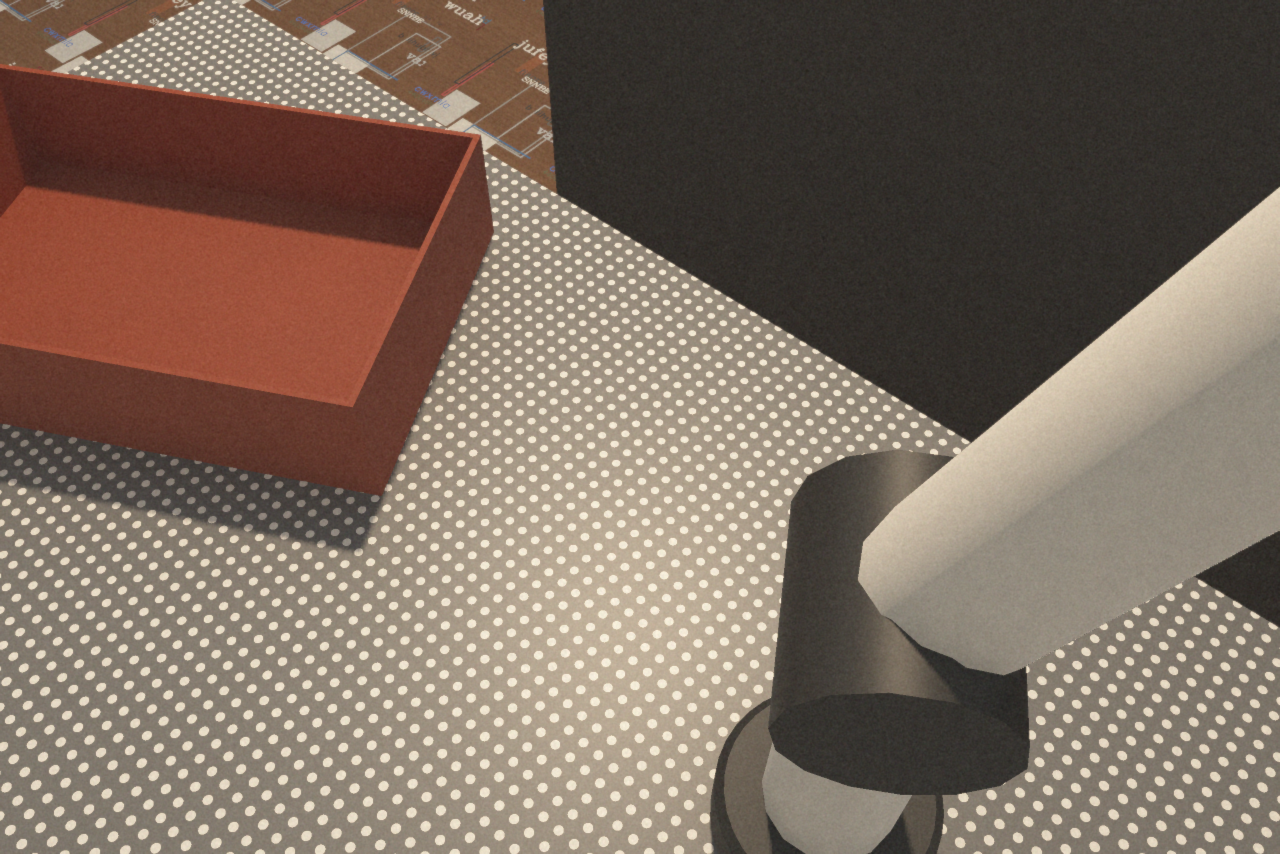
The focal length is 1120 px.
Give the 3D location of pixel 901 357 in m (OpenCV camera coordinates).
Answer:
(0.271, -0.072, 1.155)

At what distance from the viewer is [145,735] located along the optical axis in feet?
1.661

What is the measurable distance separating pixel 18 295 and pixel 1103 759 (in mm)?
643

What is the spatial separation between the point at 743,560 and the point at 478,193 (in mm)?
270

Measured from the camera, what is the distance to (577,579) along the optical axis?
556 mm

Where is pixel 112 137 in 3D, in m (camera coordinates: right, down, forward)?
(-0.333, -0.183, 0.705)

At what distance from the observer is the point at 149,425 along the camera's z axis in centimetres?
57.8

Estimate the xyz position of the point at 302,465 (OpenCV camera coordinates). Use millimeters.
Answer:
(-175, 20, 577)

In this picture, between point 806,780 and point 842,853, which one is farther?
point 842,853

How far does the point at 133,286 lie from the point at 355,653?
29.1cm

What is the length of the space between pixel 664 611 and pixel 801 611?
0.231 metres

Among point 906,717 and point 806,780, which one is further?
point 806,780

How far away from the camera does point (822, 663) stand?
11.89 inches

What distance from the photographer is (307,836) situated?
48.0cm

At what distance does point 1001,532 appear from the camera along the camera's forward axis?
10.27 inches

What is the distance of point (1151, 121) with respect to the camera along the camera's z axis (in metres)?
0.812

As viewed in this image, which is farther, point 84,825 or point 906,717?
point 84,825

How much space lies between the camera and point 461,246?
0.643 m

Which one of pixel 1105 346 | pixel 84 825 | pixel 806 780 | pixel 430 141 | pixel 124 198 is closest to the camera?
pixel 1105 346

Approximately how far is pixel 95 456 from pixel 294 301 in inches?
5.55

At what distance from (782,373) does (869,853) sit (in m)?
0.278

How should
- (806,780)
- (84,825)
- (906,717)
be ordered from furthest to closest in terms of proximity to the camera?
1. (84,825)
2. (806,780)
3. (906,717)

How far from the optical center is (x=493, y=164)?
2.436 feet
